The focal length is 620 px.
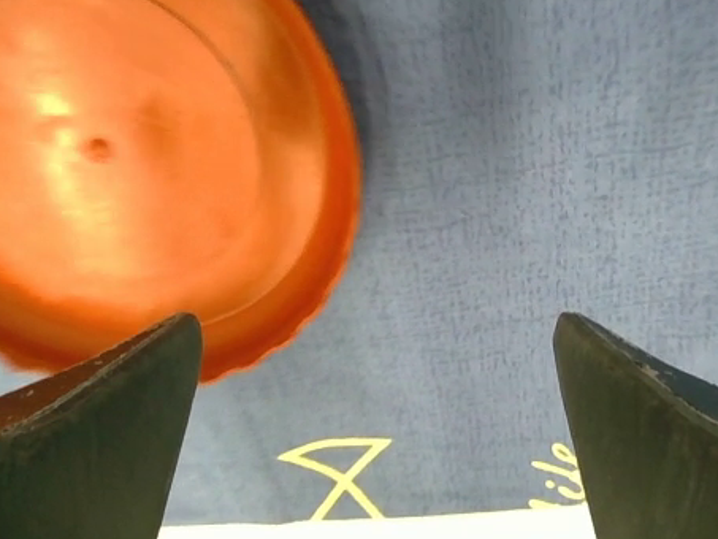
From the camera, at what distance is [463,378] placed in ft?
0.809

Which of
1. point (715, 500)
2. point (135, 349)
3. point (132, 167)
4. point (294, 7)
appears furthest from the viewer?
point (132, 167)

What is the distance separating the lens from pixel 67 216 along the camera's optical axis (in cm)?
22.0

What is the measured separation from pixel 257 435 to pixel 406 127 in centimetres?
15.6

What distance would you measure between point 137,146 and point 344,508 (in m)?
0.190

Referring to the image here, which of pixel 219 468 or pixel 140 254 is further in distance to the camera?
pixel 219 468

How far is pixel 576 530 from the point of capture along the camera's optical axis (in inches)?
11.67

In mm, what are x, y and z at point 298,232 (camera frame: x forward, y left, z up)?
(213, 20, 13)

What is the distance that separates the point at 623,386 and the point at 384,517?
21.9cm

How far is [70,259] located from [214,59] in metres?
0.097

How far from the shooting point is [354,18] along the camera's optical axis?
17.3 cm

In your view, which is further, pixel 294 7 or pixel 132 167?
pixel 132 167

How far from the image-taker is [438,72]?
0.588 ft

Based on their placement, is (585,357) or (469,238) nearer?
(585,357)

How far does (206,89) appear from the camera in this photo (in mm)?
190

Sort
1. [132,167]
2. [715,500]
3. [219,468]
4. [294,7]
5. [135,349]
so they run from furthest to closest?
[219,468] → [132,167] → [294,7] → [135,349] → [715,500]

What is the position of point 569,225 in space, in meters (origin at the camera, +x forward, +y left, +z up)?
(0.204, -0.071, 0.015)

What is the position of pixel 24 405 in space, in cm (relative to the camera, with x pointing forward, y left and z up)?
(9.2, 4.8, -1.9)

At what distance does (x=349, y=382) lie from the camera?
0.834 feet

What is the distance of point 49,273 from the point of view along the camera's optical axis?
9.24 inches

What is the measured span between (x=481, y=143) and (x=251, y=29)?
76 millimetres

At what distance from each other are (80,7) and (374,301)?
13.3 cm

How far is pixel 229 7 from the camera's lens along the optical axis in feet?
0.575
